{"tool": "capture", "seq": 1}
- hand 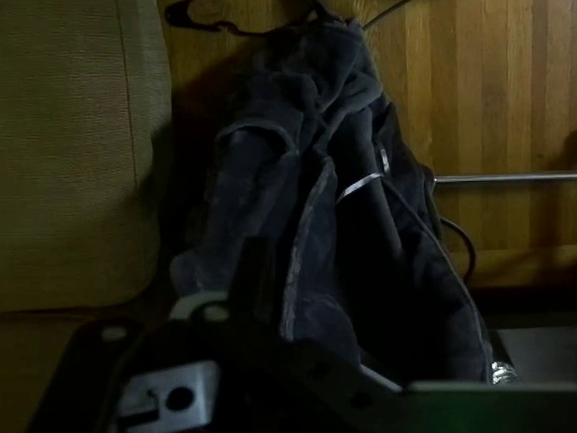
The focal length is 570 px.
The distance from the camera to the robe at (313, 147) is 0.959 metres.
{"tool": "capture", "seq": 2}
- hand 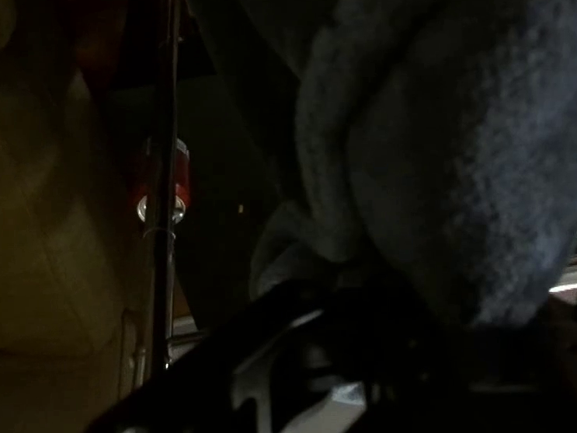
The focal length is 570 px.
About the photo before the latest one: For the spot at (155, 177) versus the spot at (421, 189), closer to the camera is the spot at (155, 177).
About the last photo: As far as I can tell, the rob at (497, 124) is 0.090 metres from the camera.
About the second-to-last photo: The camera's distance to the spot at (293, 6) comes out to 1.117 metres.
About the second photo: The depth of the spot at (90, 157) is 0.965 metres.
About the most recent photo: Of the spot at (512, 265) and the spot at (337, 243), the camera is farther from the spot at (337, 243).
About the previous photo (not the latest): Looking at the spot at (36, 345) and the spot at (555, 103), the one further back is the spot at (555, 103).
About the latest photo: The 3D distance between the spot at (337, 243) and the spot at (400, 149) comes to 0.032 metres.
